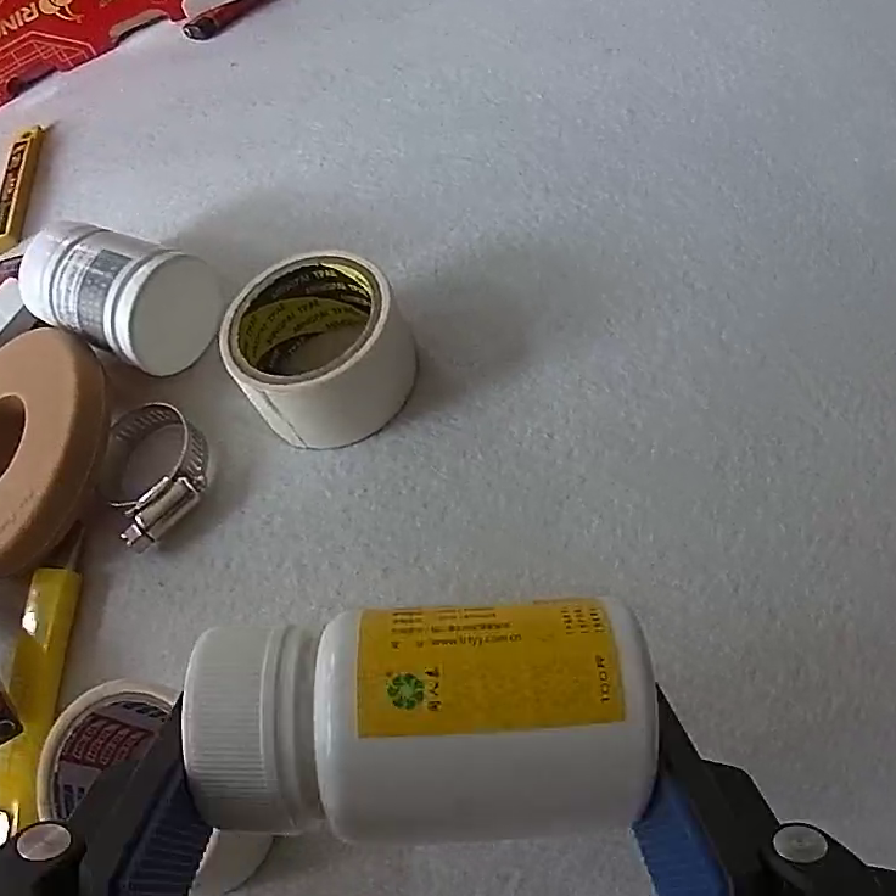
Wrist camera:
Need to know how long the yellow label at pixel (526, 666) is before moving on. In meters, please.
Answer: roughly 0.033 metres
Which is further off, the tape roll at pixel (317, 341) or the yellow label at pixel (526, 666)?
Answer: the tape roll
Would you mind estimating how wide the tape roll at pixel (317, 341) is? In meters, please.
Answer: roughly 0.044 metres
